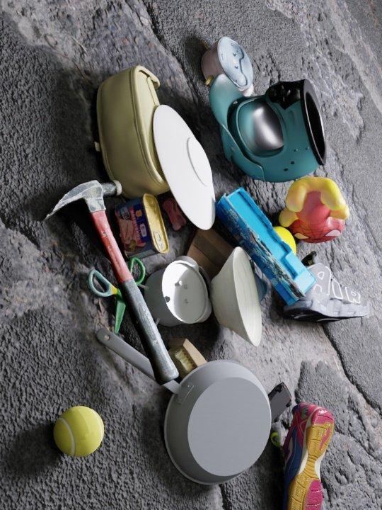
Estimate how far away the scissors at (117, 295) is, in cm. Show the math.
Opposite edges: (136, 257), (115, 333)
Real size parallel to the image plane ≈ 12.2 cm
Size in the image = √((136 - 115)² + (333 - 257)²) = 79 px
Focal length ≈ 650 px
Depth = focal length × real size / size in the image = 650 × 12.2 / 79 = 100.4 cm
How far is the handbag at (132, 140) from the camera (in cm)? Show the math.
Opposite edges: (124, 69), (135, 198)
Real size parallel to the image plane ≈ 22.1 cm
Size in the image = √((135 - 124)² + (198 - 69)²) = 129 px
Depth = focal length × real size / size in the image = 650 × 22.1 / 129 = 111.4 cm
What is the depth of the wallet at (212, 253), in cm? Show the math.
Opposite edges: (192, 235), (224, 265)
Real size parallel to the image plane ≈ 8.1 cm
Size in the image = √((224 - 192)² + (265 - 235)²) = 44 px
Depth = focal length × real size / size in the image = 650 × 8.1 / 44 = 119.7 cm
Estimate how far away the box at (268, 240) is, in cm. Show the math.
Opposite edges: (223, 195), (304, 296)
Real size parallel to the image plane ≈ 24.8 cm
Size in the image = √((304 - 223)² + (296 - 195)²) = 129 px
Depth = focal length × real size / size in the image = 650 × 24.8 / 129 = 125.0 cm
